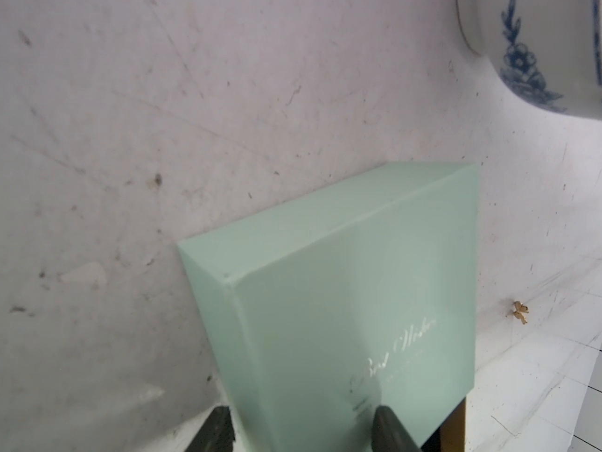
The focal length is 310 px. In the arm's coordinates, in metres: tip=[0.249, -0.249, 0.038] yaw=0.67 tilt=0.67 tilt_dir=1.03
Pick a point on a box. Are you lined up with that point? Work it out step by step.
Box: pixel (377, 350)
Spot straight below the gripper: (287, 417)
Offset right in the image ≈ 0.016 m
Offset up in the image ≈ 0.025 m
Image right, in the arm's axes = (cos(yaw), sin(yaw)) = (cos(0.67), sin(0.67)) = (0.784, 0.621)
Image up, in the arm's axes = (-sin(yaw), cos(yaw)) = (-0.621, 0.784)
Move = offset right * image right + offset up * image up = 0.016 * (0.784, 0.621) + 0.025 * (-0.621, 0.784) = (-0.003, 0.030) m
New position = tip + move = (0.249, -0.249) + (-0.003, 0.030) = (0.246, -0.219) m
Distance to move = sqrt((-0.003)^2 + 0.030^2) = 0.030 m
Lined up (within 0.02 m)? 0.030 >= 0.02, so no
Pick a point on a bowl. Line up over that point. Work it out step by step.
Bowl: pixel (573, 25)
Spot straight below the gripper: (287, 417)
Offset right in the image ≈ 0.079 m
Offset up in the image ≈ 0.106 m
Image right, in the arm's axes = (cos(yaw), sin(yaw)) = (cos(0.67), sin(0.67)) = (0.784, 0.621)
Image up, in the arm's axes = (-sin(yaw), cos(yaw)) = (-0.621, 0.784)
Move = offset right * image right + offset up * image up = 0.079 * (0.784, 0.621) + 0.106 * (-0.621, 0.784) = (-0.004, 0.132) m
New position = tip + move = (0.249, -0.249) + (-0.004, 0.132) = (0.245, -0.117) m
Distance to move = sqrt((-0.004)^2 + 0.132^2) = 0.132 m
Lined up before moving (within 0.02 m)? 0.132 >= 0.02, so no
